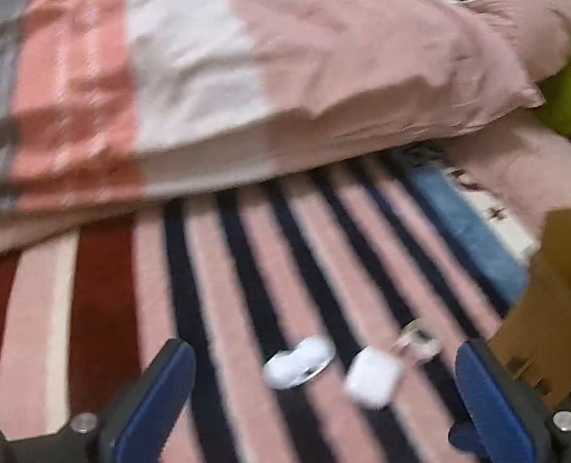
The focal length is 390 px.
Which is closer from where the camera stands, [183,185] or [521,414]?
[521,414]

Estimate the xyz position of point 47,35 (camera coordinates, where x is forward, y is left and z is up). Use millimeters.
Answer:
(391, 324, 258)

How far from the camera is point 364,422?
0.941 ft

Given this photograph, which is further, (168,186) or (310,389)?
(168,186)

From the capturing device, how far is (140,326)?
336 millimetres

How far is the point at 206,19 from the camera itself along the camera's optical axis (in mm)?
458

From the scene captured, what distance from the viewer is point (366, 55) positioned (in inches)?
19.05

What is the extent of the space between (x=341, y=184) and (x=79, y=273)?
14.47 inches

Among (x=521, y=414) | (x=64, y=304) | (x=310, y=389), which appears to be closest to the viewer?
(x=521, y=414)

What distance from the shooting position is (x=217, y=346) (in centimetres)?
33.2

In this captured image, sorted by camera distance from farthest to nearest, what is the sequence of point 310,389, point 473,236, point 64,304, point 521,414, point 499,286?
point 473,236 > point 499,286 > point 64,304 > point 310,389 > point 521,414

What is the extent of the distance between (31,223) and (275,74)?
1.136 feet

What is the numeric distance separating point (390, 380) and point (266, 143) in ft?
1.010

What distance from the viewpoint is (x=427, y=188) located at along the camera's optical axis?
0.559 m

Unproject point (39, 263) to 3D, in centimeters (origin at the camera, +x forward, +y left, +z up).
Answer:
(37.3, 28.3, -3.4)

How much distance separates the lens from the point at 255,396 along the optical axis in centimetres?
29.8

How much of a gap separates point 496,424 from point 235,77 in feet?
1.474

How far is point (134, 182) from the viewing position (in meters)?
0.423

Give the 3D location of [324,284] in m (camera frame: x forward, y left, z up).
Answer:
(0.400, -0.041, -0.056)

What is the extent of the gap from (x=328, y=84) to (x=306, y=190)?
0.483ft

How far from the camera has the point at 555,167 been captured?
1.652ft

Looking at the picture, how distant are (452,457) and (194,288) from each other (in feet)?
0.954

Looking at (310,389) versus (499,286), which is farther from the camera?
(499,286)
